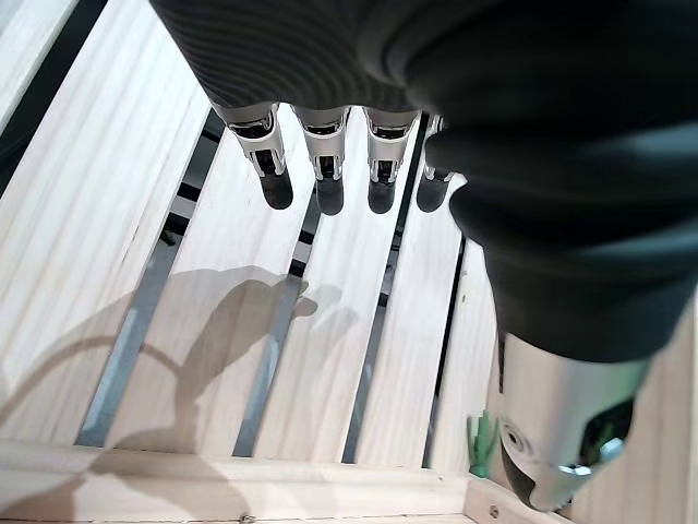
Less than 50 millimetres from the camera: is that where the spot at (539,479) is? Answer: no
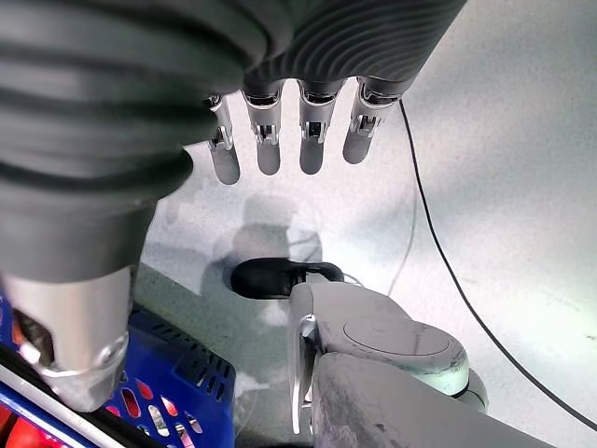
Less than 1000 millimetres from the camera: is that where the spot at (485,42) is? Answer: yes
